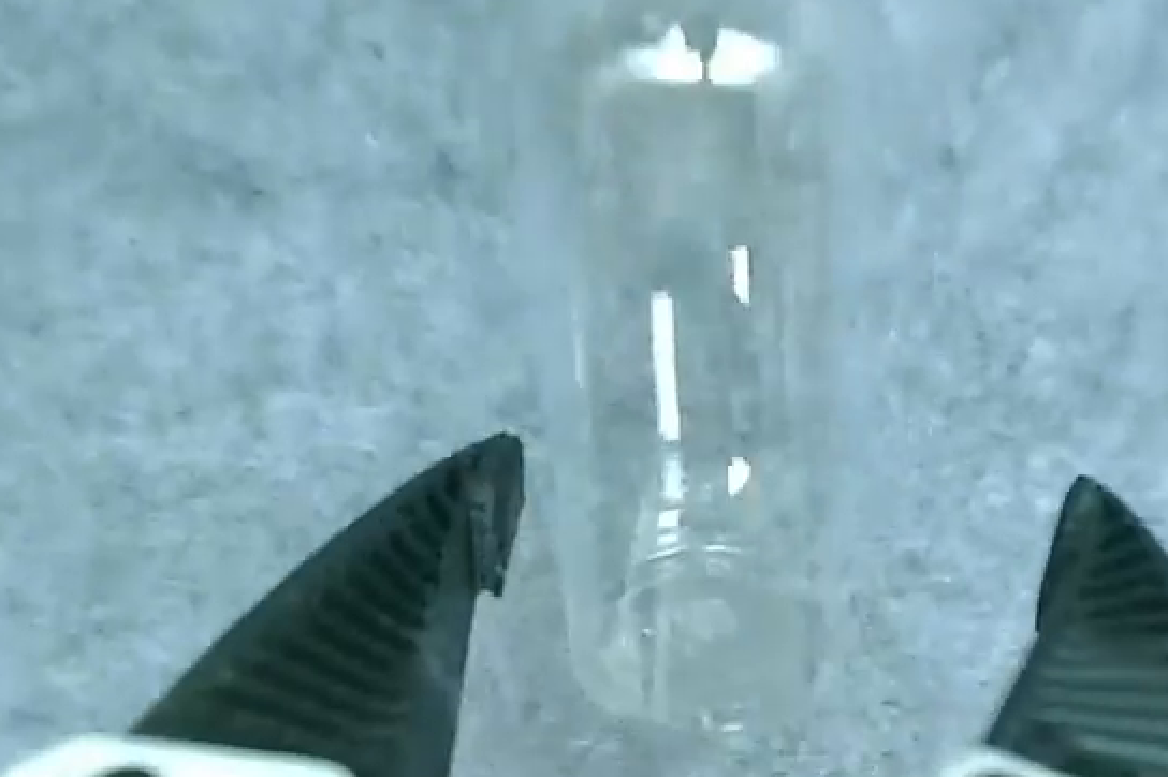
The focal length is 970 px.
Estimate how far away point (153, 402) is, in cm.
15.2
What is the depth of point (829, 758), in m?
0.179
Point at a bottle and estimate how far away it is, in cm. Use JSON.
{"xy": [670, 140], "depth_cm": 13.8}
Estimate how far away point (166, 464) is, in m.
0.156
